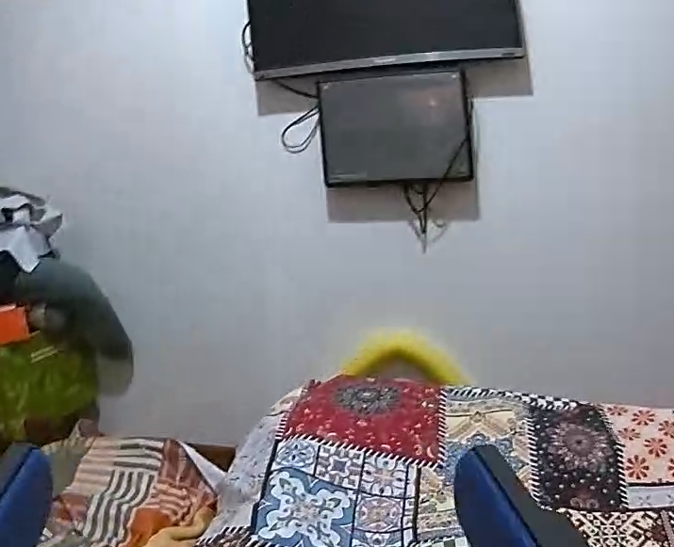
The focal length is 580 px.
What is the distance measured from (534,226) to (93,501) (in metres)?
1.264

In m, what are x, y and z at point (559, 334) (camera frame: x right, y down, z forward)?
(0.629, 0.163, 1.549)

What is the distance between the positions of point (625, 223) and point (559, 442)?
34.45 inches

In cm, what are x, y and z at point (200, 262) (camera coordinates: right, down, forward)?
(-41.3, -3.6, 173.4)

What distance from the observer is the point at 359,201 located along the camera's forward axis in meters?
1.604

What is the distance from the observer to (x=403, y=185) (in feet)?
5.021

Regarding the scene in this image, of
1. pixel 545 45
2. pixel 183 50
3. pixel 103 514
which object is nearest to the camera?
pixel 103 514

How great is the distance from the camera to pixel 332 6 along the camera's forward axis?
4.796ft

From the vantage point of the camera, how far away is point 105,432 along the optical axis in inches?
75.29

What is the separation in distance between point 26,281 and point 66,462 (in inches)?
24.99

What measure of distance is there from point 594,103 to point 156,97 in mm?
1274

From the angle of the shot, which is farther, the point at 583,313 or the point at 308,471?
the point at 583,313

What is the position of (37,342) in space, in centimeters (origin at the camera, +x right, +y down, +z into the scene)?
(-88.1, 20.0, 155.4)

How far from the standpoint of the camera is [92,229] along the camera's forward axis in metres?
1.790

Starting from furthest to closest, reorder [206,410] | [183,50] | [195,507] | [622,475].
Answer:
1. [206,410]
2. [183,50]
3. [195,507]
4. [622,475]

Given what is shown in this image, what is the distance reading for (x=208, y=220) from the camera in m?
1.706

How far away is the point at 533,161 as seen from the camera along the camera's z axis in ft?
4.872

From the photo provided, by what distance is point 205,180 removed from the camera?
1686 millimetres

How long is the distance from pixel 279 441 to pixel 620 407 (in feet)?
1.912

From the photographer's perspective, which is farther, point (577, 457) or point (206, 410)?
point (206, 410)

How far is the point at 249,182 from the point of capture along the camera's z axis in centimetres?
166.3

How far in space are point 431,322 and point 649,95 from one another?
0.899m

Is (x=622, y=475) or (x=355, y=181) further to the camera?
(x=355, y=181)
